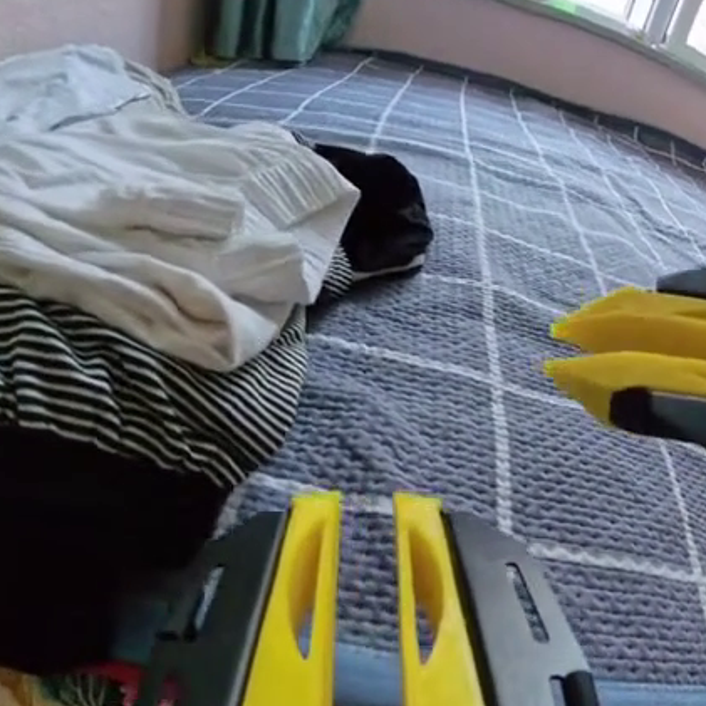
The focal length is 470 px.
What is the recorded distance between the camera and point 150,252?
0.775ft

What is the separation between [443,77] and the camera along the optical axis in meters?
1.59

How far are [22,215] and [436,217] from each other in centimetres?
51.5

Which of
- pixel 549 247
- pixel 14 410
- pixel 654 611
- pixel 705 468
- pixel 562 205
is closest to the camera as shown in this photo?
pixel 14 410

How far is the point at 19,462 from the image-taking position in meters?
0.17

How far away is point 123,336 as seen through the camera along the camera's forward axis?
7.94 inches

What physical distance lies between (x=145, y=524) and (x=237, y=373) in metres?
0.09

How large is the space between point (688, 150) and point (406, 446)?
2.04 metres

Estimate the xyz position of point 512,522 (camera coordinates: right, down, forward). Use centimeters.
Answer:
(11.1, 11.2, 29.8)

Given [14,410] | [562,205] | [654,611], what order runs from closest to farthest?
[14,410]
[654,611]
[562,205]

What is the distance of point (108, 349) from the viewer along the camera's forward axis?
198 millimetres

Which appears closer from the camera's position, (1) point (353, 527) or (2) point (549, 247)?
(1) point (353, 527)

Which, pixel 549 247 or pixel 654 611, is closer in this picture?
pixel 654 611

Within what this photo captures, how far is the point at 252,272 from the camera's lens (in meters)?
0.27

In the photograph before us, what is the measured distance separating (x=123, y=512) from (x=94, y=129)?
0.37 m

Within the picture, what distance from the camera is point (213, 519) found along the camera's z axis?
0.23 metres

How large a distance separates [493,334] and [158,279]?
1.103 ft

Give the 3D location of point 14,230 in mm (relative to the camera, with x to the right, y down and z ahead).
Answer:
(-161, -70, 199)

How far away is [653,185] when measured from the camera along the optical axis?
1170mm

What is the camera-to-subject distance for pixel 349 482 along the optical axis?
299 millimetres

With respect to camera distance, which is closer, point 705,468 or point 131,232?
point 131,232

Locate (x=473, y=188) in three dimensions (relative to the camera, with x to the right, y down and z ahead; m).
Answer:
(0.189, -0.273, 0.752)

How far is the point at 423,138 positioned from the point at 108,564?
3.136ft
